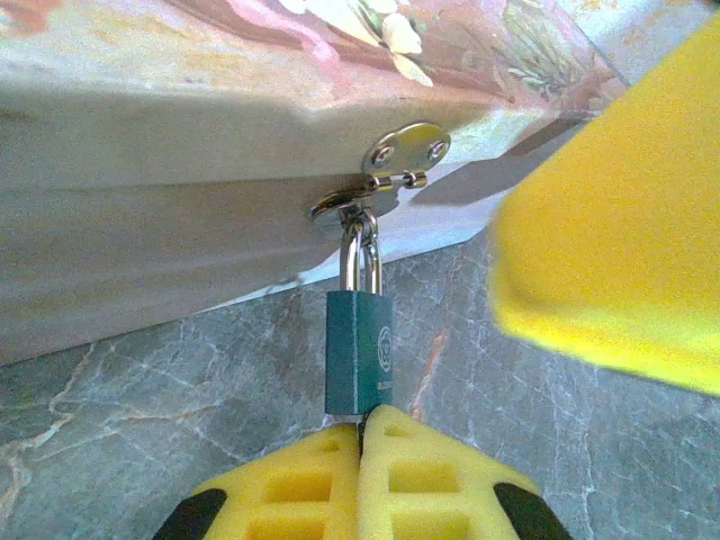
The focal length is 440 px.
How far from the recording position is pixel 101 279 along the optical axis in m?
0.081

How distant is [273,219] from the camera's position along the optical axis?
0.088m

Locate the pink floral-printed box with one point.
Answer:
[170, 236]

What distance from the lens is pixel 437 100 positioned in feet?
0.255

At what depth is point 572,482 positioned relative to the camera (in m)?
0.172

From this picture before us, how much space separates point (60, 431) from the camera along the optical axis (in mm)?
99

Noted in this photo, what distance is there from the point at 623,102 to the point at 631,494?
0.198 meters

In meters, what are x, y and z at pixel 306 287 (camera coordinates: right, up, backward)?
(-0.016, -0.006, -0.152)

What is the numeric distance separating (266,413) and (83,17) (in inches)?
4.06

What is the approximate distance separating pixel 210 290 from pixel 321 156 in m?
0.055

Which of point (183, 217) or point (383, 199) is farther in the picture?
point (383, 199)

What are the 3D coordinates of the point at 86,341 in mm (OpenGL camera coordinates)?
(-66, -17, -108)

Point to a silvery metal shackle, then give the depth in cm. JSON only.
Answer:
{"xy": [351, 261], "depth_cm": 9.3}

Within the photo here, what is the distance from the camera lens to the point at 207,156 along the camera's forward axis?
0.060m

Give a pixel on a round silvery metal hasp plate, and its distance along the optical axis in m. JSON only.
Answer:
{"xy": [405, 147], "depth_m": 0.083}

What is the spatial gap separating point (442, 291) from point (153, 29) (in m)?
0.152

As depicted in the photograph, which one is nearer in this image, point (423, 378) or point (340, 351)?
point (340, 351)

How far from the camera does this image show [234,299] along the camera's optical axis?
5.09 inches

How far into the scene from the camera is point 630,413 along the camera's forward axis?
0.695 ft

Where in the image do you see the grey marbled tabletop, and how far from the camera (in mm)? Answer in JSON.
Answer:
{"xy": [147, 372], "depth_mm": 114}

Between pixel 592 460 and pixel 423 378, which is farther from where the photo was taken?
pixel 592 460
